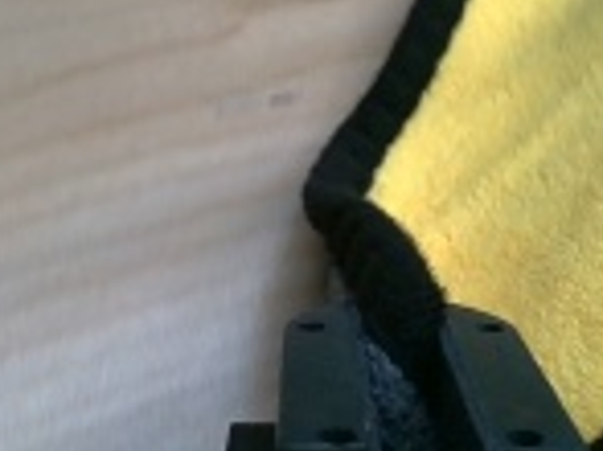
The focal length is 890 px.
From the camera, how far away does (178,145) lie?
166 mm

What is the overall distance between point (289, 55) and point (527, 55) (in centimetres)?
4.8

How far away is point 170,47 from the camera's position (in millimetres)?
182

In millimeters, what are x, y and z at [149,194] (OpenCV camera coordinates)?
(-26, -5, 158)

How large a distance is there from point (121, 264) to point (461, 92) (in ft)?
0.238

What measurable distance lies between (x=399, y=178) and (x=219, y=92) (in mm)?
43

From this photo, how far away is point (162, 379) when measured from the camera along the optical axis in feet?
0.445

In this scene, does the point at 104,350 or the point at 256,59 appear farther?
the point at 256,59

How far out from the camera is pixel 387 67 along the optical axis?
0.172 m

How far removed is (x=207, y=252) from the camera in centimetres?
15.3

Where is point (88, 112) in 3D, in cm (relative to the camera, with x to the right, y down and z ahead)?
(-3.9, -2.0, 16.6)

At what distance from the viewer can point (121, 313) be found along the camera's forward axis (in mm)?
141

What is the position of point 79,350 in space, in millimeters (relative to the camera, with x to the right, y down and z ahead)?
(-34, 19, 135)

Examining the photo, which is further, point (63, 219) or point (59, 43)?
point (59, 43)

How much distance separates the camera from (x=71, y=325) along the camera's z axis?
13.7 cm

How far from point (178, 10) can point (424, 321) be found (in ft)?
0.354

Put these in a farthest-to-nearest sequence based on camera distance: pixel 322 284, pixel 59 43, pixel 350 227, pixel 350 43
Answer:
1. pixel 350 43
2. pixel 59 43
3. pixel 322 284
4. pixel 350 227

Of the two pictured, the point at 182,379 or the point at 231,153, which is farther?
the point at 231,153

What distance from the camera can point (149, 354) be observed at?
5.42 inches

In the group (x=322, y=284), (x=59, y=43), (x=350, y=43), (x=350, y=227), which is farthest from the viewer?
(x=350, y=43)

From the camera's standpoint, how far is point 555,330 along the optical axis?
0.129 meters

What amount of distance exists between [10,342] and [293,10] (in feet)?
0.332
